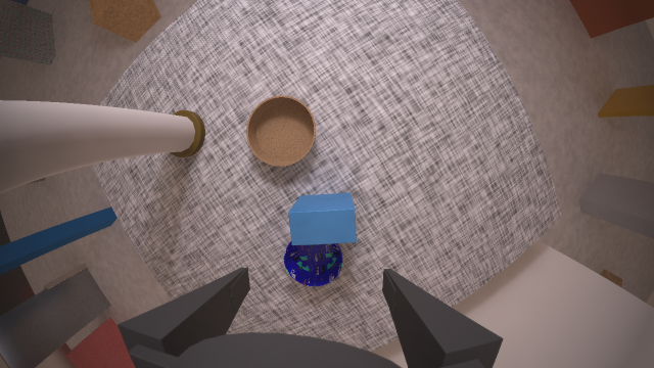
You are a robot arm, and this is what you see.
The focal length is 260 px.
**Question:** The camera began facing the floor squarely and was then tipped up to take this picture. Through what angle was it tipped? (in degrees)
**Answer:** 9

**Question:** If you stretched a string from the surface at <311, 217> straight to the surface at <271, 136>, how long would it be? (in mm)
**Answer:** 177

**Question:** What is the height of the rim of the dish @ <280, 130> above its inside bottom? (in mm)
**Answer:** 34

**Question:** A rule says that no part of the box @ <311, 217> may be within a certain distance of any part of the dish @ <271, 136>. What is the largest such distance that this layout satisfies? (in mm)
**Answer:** 57

